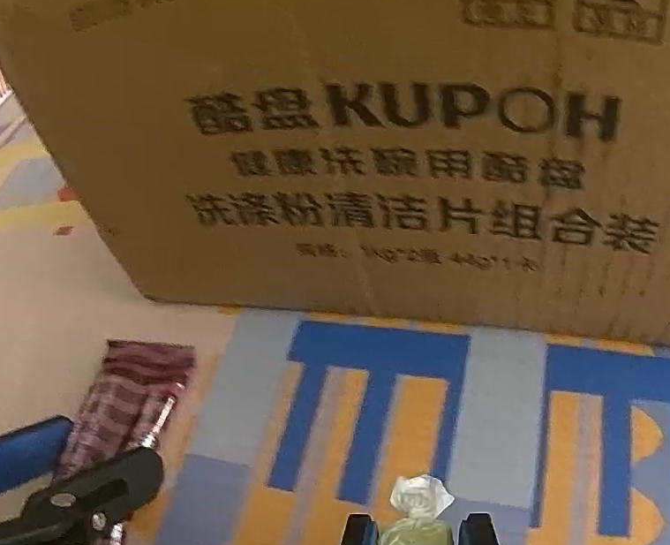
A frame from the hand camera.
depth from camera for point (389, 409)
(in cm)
16.7 centimetres
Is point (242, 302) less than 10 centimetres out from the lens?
no
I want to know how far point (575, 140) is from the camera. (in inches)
4.4 inches
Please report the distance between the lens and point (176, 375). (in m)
0.192 metres
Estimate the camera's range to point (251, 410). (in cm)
17.9 centimetres
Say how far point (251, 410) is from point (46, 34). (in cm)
13.6 centimetres
